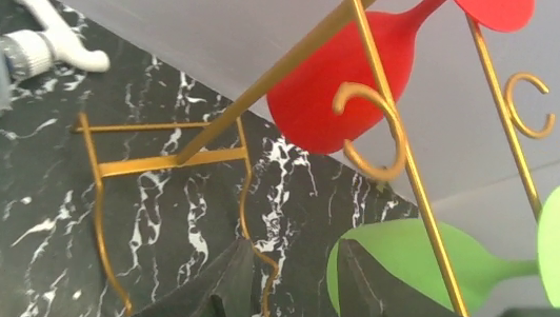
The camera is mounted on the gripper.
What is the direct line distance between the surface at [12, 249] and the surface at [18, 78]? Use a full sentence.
Taking depth into account, the surface at [12, 249] and the surface at [18, 78] are 0.147 m apart.
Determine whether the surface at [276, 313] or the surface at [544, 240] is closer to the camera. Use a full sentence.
Checking the surface at [276, 313] against the surface at [544, 240], the one with less depth is the surface at [544, 240].
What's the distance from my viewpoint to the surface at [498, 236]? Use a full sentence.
From the lens, the surface at [498, 236] is about 0.552 m away.
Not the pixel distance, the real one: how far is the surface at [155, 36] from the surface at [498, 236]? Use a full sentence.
The surface at [498, 236] lies at a distance from the surface at [155, 36] of about 0.465 m.
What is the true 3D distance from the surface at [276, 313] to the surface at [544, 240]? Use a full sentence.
In the real scene, the surface at [276, 313] and the surface at [544, 240] are separated by 0.346 m, point to point.
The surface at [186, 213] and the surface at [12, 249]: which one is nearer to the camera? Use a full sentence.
Comparing the surface at [186, 213] and the surface at [12, 249], the smaller distance from the camera belongs to the surface at [12, 249].
